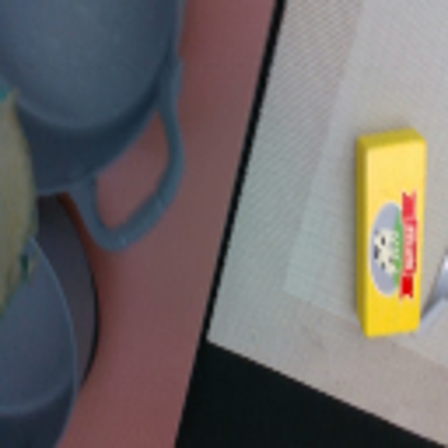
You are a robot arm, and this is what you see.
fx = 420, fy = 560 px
**How about the yellow box seen at 390,166, does it exceed 3.8in across?**
no

